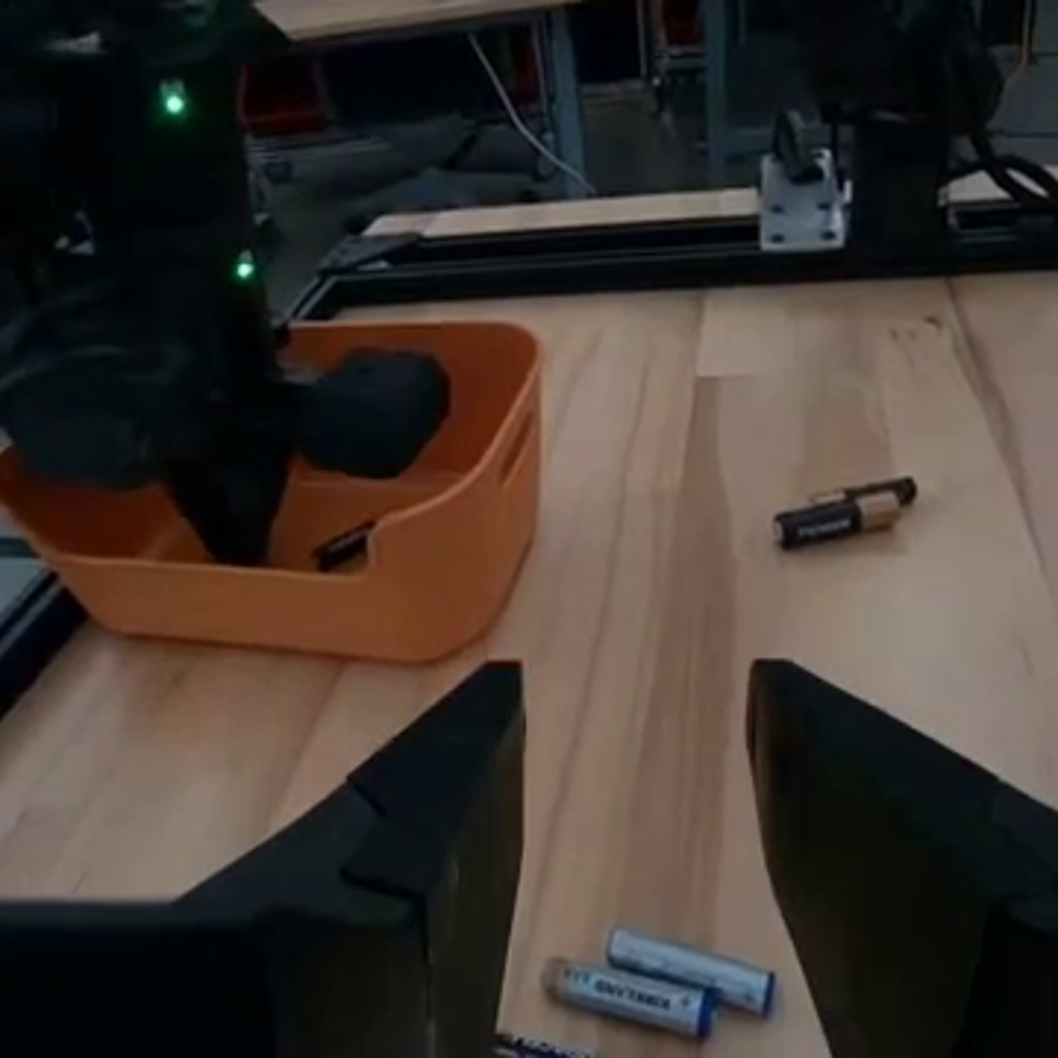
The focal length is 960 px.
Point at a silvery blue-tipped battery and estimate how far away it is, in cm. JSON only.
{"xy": [742, 983], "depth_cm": 23.7}
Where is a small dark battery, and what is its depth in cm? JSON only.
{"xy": [818, 524], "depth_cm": 37.6}
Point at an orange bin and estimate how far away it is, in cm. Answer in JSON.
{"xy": [412, 601], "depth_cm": 32.3}
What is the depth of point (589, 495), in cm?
43.2
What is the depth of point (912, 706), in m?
0.309
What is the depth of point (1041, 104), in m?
3.275
